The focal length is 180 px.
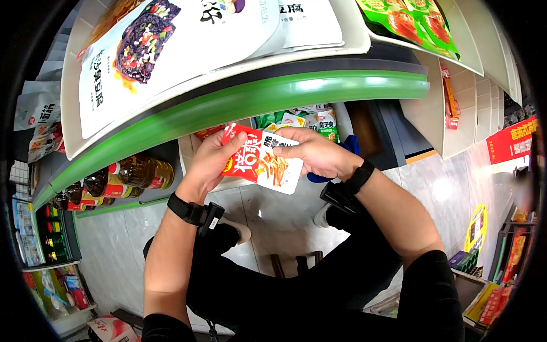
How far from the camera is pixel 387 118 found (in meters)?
0.36

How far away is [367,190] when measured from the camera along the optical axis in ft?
0.82

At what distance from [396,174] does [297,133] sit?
74.2cm

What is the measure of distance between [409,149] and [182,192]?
1.656 feet

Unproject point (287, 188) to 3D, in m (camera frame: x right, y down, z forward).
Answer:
(0.024, 0.029, 0.302)

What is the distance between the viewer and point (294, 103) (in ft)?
0.63

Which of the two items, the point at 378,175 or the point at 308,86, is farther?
the point at 378,175

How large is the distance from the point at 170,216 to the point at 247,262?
0.58 metres

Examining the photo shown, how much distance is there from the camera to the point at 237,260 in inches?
28.41

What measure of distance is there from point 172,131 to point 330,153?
0.22 metres

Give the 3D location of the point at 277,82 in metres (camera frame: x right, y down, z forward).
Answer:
(0.004, -0.092, 0.169)

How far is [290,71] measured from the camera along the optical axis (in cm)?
16.2

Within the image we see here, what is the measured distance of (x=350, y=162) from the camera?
9.93 inches

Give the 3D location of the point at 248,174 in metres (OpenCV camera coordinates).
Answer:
(-0.041, 0.005, 0.289)

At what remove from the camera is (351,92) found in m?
0.18

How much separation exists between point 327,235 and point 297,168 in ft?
1.80

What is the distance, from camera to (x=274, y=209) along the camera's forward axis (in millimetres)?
751

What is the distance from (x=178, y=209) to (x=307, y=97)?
0.794ft

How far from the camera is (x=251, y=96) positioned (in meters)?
0.18

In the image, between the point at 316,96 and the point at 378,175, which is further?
the point at 378,175
